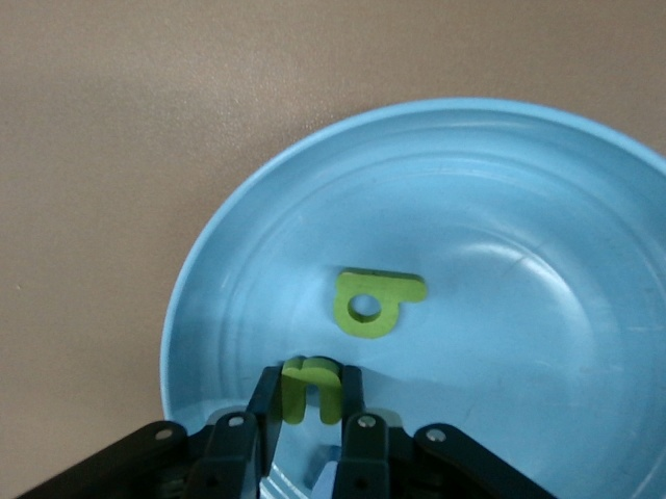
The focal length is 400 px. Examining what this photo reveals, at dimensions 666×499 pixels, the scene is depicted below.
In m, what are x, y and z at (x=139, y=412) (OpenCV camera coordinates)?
(-0.088, 0.071, 0.180)

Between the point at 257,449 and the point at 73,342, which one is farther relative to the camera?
the point at 73,342

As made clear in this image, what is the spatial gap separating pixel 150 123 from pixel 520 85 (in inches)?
5.35

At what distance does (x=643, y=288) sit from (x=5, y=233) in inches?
9.77

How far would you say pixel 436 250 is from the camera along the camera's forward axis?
145 millimetres

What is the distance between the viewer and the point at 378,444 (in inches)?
4.18

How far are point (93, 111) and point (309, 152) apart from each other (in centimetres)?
9.4

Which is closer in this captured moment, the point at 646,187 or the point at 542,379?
the point at 646,187

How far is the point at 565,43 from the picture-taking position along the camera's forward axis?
0.133m

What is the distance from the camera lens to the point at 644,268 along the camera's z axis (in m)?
0.133

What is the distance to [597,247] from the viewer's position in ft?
0.444

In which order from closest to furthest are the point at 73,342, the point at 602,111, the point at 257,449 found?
the point at 257,449, the point at 602,111, the point at 73,342

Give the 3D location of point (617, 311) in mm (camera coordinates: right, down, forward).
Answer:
(99, 20, 140)

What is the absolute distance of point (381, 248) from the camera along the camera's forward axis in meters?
0.147

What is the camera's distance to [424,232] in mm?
144

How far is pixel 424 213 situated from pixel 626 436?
0.111 m

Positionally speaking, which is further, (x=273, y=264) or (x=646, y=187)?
(x=273, y=264)

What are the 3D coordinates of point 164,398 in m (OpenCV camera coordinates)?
(-0.062, 0.052, 0.144)

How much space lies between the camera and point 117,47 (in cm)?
15.0

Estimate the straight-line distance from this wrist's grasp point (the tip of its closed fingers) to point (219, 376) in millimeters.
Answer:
39

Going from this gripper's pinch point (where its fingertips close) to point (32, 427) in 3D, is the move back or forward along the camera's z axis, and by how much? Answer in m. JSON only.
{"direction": "forward", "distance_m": 0.024}

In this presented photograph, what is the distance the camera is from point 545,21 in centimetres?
13.2

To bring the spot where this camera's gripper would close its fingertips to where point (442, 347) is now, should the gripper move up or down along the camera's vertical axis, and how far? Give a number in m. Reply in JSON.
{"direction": "up", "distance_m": 0.027}

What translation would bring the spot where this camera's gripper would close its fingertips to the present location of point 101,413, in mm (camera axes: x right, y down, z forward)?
(-97, 11, 19)

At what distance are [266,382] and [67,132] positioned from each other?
12.6 cm

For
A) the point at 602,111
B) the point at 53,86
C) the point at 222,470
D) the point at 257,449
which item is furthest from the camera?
the point at 53,86

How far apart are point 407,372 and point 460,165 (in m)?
0.079
